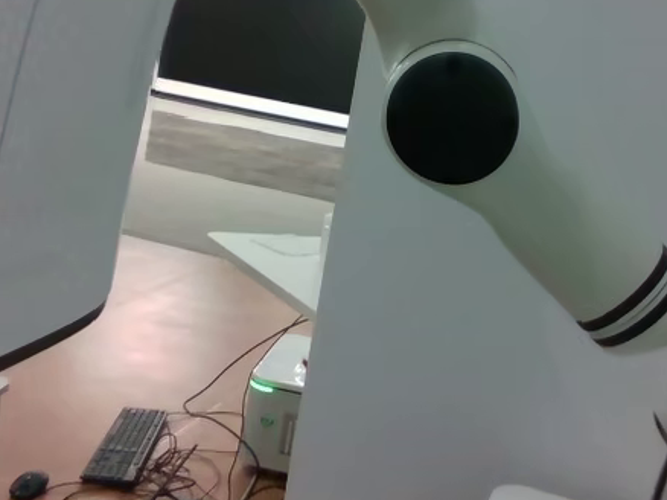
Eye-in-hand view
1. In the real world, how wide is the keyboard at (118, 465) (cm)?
around 8 cm
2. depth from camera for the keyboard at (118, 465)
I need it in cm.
around 151 cm
